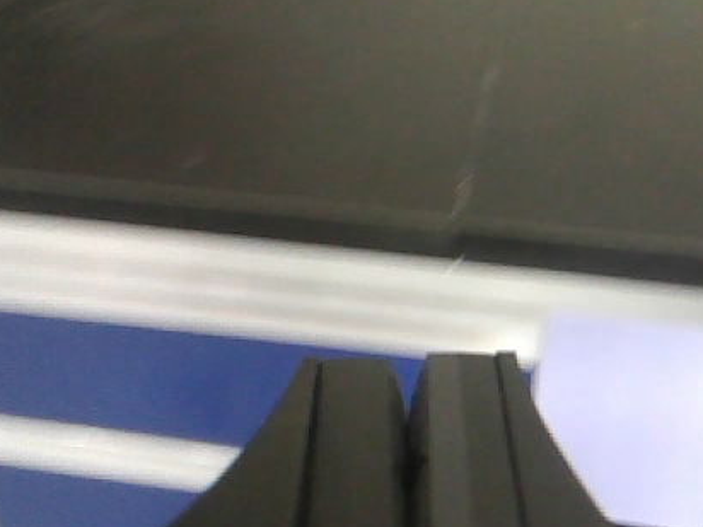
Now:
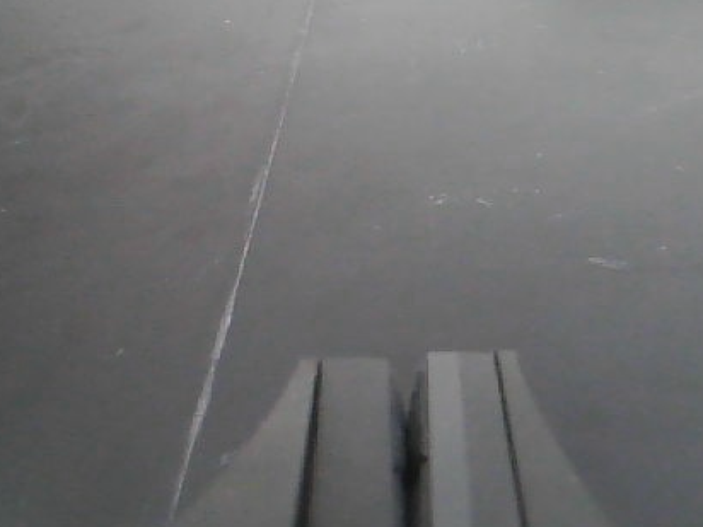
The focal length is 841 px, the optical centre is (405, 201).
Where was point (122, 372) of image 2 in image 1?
[426, 93]
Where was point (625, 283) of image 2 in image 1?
out of view
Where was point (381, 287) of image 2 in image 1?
[594, 66]
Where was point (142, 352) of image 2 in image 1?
[437, 85]
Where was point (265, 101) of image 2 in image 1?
out of view
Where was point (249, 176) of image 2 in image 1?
[493, 5]
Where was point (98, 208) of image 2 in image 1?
[390, 15]
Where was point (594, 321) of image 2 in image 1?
out of view
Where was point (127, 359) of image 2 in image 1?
[428, 87]
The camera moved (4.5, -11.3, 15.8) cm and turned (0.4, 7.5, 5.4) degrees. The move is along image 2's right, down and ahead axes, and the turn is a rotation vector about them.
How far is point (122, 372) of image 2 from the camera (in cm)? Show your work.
In image 1: (426, 93)
Lens distortion: small
With the camera's turn undone = (426, 93) rotated by (-0.4, -7.5, -5.4) degrees = (306, 102)
Shift in y = 102 − 372 = -270 px
Pixels from centre = 102 − 201 = -99 px
Depth = (focal length × move down − pixels from centre × move ahead) ÷ shift = (841 × (-11.3) − (-99) × 15.8) ÷ (-270) = (-9503.3 − (-1564.2)) ÷ (-270) = -7939.1 ÷ (-270) = 29.4 cm
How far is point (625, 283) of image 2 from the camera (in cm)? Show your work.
In image 1: out of view, so can't triangulate
Depth ≈ 32.9 cm
